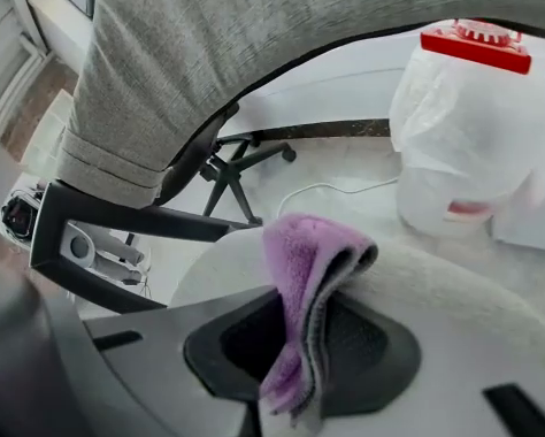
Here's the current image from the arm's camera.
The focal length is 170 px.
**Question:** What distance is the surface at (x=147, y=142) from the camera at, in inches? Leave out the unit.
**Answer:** 5.5

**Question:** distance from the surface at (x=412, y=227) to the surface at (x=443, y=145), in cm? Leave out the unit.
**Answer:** 37.2

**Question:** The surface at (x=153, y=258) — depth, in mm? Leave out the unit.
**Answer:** 1525

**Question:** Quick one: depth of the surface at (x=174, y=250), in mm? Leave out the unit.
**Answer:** 1303

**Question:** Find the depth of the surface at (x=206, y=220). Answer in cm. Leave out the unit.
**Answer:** 25.7

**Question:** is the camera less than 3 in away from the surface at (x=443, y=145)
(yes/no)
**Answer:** No

